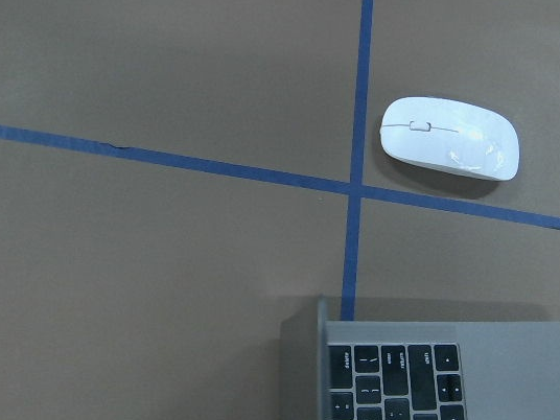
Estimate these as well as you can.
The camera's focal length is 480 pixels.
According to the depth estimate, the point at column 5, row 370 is 30.1cm from the camera.
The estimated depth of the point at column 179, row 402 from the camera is 31.2cm.
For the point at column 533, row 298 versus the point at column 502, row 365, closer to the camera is the point at column 502, row 365.
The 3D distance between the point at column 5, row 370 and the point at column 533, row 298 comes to 37.1cm.
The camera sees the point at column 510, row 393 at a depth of 31.6cm.
